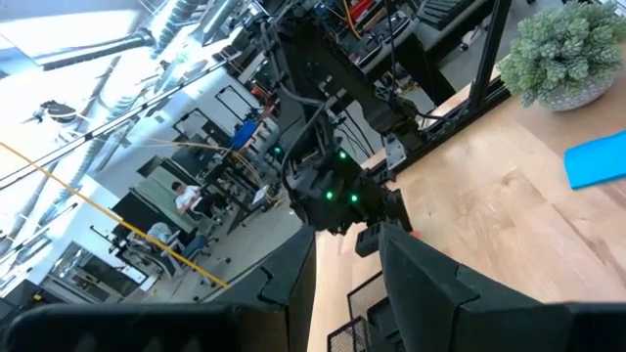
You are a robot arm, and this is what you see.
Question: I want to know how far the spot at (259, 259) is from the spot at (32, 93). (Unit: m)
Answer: 3.10 m

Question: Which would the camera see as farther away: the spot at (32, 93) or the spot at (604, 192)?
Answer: the spot at (32, 93)

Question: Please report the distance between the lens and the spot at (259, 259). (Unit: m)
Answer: 3.33 m

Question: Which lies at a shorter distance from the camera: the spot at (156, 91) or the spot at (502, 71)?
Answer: the spot at (502, 71)

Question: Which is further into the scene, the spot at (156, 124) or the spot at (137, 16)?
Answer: the spot at (156, 124)

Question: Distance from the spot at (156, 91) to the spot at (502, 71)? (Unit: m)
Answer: 5.47 m

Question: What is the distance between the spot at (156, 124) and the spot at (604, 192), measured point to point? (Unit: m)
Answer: 5.57 m

